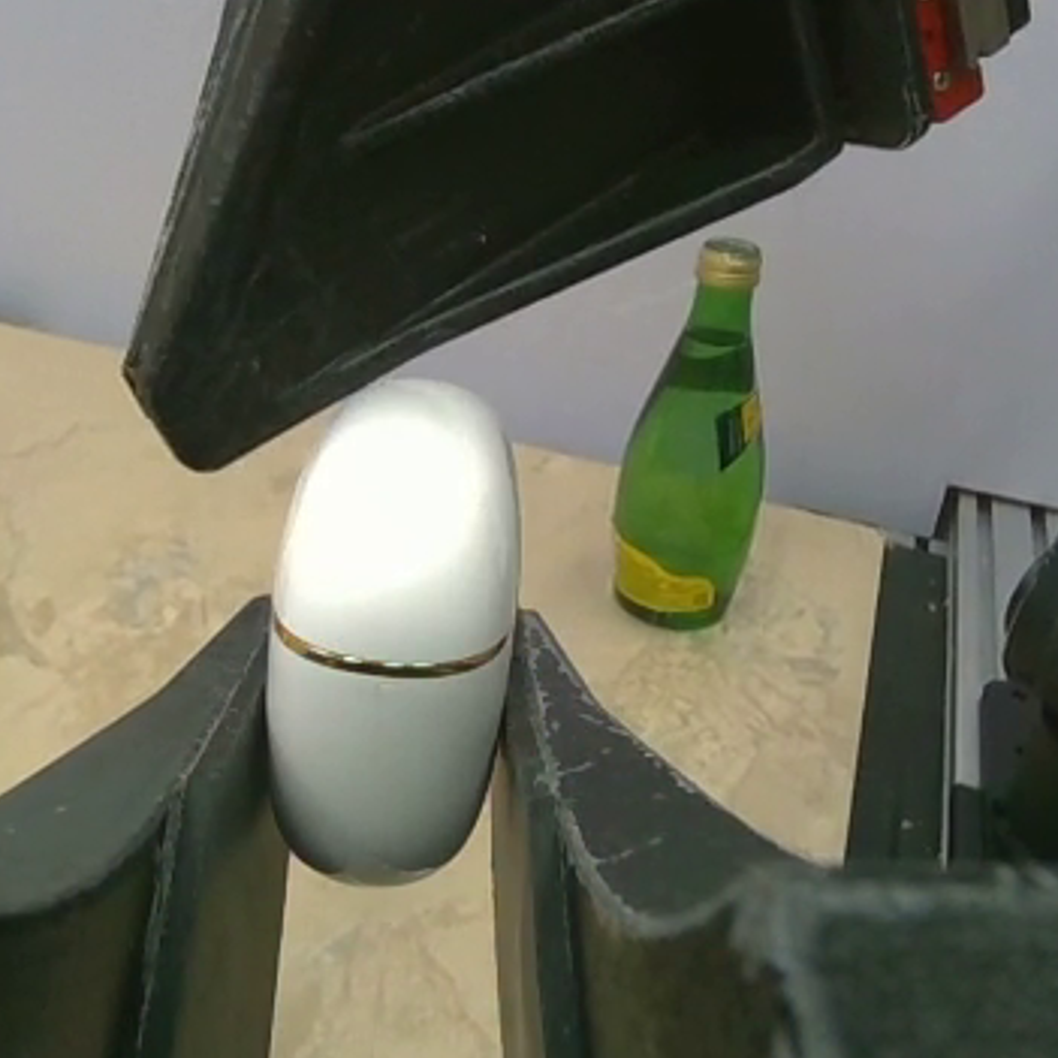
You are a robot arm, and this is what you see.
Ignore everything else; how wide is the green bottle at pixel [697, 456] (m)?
Just about 0.06 m.
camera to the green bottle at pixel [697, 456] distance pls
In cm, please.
Depth: 53 cm.
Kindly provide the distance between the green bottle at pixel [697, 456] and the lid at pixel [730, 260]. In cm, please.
Just about 9 cm.
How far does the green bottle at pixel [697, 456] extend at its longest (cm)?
I'd guess 19 cm.
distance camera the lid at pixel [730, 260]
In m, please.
0.51 m from the camera.
